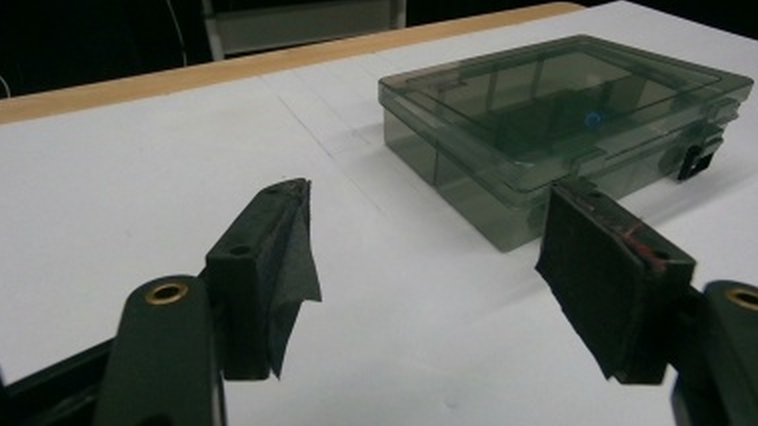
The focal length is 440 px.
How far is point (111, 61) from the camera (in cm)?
145.2
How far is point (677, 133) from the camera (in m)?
0.25
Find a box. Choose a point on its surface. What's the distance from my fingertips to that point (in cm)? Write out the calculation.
Where the fingertips would meet: pixel (421, 221), depth: about 11.4 cm
Box: pixel (579, 107), depth: about 29.8 cm
Ahead = object depth - fingertip depth = 29.8 - 11.4 = 18.4 cm
Right of the fingertips: about 12.4 cm
Down from the fingertips: about -6.6 cm
Distance = sqrt(ahead^2 + right^2 + down^2) = sqrt(18.4^2 + 12.4^2 + (-6.6)^2) = 23.1 cm
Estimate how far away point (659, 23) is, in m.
0.54
